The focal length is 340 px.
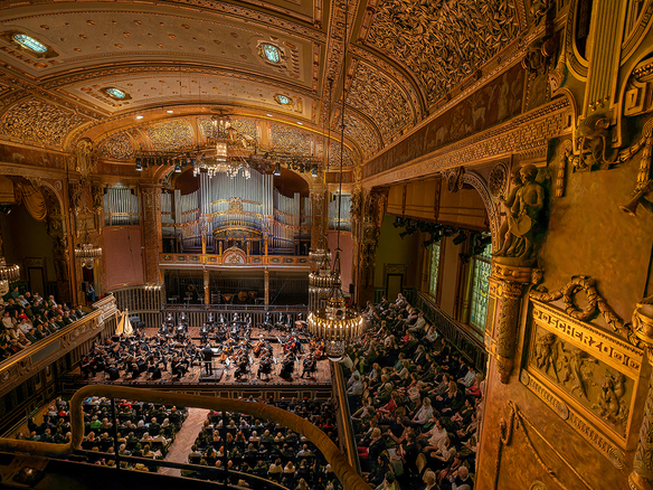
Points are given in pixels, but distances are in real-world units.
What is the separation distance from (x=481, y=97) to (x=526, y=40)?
3.07 ft

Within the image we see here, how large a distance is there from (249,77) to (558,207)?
734 centimetres

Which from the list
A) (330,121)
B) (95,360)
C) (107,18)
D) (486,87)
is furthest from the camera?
(95,360)

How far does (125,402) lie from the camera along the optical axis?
942 cm

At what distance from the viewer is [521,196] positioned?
2.79 metres

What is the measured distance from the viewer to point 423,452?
5601mm

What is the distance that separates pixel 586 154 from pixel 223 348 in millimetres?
12924

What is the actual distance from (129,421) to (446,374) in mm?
8073

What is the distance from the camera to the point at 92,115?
1106 centimetres

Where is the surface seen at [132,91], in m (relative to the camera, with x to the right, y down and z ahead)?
(-5.51, -4.37, 9.54)

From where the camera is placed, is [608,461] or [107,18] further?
[107,18]

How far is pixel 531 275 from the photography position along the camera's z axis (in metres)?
2.90

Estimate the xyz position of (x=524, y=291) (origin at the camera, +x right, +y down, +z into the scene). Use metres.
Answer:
(1.74, 0.41, 2.99)

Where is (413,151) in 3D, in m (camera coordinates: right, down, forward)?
(1.65, -1.78, 6.49)

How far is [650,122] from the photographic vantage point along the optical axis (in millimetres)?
1958

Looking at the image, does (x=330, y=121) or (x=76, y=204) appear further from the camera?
(x=76, y=204)

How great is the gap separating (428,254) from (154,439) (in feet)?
34.6

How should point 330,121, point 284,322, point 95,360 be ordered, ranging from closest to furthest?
point 330,121 < point 95,360 < point 284,322

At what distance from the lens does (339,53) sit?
5.85 metres

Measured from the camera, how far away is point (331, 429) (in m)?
8.82

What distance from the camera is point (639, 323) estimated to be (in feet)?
6.01

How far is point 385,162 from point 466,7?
18.1 ft

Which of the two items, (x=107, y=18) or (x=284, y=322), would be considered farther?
(x=284, y=322)
